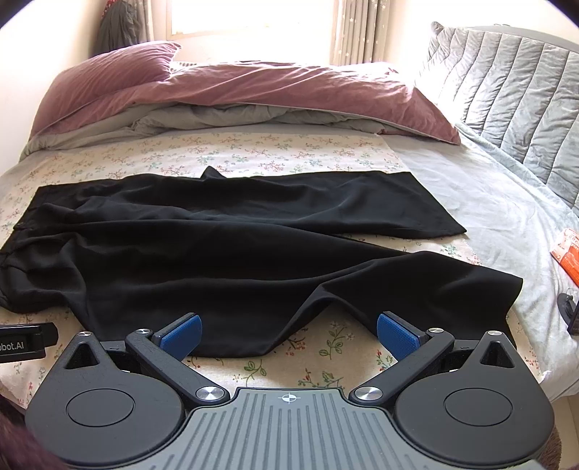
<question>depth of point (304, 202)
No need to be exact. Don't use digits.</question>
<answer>forty-six centimetres</answer>
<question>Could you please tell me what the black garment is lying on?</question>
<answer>The black garment is lying on a bed with a floral sheet.</answer>
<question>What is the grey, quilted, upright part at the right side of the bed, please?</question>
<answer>A padded headboard or bed panel</answer>
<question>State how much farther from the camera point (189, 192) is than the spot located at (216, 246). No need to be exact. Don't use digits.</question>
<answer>eleven centimetres</answer>
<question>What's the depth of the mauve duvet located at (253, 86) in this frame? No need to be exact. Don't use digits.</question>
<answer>seventy-one centimetres</answer>
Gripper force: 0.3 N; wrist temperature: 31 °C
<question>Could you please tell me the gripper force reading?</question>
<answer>0.3 N</answer>
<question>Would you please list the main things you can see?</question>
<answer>Bed, black garment, floral sheet, mauve bedding, curtains, window, orange packet, gripper</answer>
